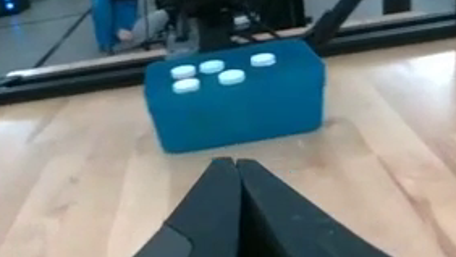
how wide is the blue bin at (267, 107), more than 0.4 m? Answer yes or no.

no

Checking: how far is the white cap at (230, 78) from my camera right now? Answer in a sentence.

It's 0.538 m away.

